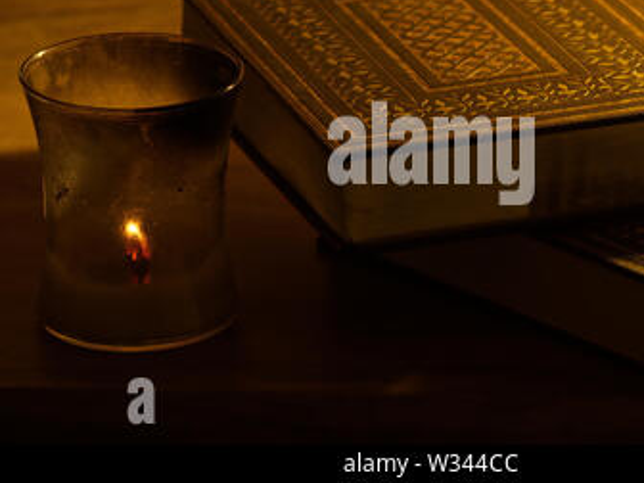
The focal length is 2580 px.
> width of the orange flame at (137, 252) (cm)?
About 0.7 centimeters
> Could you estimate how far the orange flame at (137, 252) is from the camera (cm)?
About 81.8 centimeters
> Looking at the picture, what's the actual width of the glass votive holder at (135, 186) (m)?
About 0.057 meters
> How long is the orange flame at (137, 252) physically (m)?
About 0.020 meters
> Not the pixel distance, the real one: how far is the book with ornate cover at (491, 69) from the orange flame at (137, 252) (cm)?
About 14.1 centimeters
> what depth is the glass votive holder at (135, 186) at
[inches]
About 32.0 inches
